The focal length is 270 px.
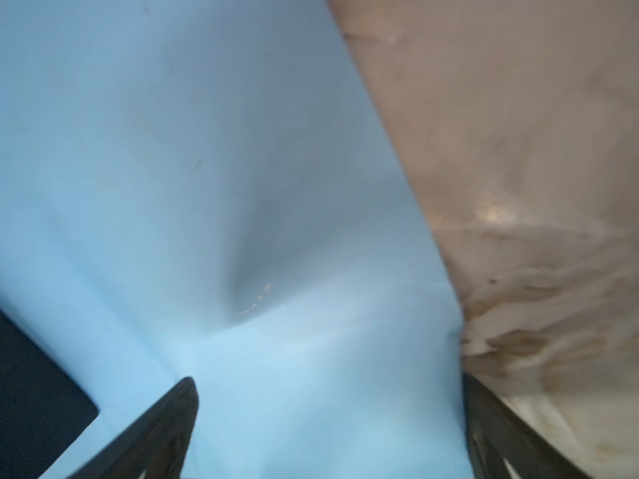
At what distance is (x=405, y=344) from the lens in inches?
3.58

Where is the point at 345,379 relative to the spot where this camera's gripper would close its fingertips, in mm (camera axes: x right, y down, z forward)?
(8, 2, 11)

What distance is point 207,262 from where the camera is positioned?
0.098 m

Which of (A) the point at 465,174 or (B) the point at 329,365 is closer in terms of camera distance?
(A) the point at 465,174

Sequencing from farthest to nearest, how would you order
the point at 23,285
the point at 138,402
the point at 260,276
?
1. the point at 138,402
2. the point at 23,285
3. the point at 260,276

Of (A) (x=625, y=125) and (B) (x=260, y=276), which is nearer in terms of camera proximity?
(A) (x=625, y=125)

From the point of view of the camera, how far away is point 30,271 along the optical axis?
12.8 centimetres

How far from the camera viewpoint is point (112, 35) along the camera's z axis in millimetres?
73

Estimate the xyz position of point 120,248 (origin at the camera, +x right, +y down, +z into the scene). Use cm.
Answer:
(-7.7, 0.3, 10.6)

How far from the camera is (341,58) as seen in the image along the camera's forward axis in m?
0.062

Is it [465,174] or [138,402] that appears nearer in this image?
[465,174]

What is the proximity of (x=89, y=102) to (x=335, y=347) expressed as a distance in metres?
0.108

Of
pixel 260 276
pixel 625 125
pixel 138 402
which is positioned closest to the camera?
pixel 625 125

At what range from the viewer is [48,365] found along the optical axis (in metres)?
0.158

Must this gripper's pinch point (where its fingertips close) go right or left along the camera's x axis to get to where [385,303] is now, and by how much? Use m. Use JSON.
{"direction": "right", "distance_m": 0.019}

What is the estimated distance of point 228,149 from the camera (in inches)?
3.08

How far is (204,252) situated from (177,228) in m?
0.012

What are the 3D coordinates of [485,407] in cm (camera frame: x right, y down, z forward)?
(4.9, 4.6, 7.7)

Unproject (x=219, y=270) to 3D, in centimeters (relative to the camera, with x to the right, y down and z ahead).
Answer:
(-3.6, 1.0, 9.8)

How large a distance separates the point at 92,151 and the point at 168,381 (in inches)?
4.12

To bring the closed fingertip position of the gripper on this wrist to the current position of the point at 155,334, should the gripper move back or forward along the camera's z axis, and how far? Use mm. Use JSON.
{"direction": "forward", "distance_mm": 29}

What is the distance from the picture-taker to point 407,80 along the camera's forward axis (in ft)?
0.199

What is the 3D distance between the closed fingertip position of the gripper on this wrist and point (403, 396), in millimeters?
31

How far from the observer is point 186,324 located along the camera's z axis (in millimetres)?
115

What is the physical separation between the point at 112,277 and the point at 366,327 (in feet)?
0.345

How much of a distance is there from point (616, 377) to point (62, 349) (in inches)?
9.50

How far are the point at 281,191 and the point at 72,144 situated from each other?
7.3 centimetres
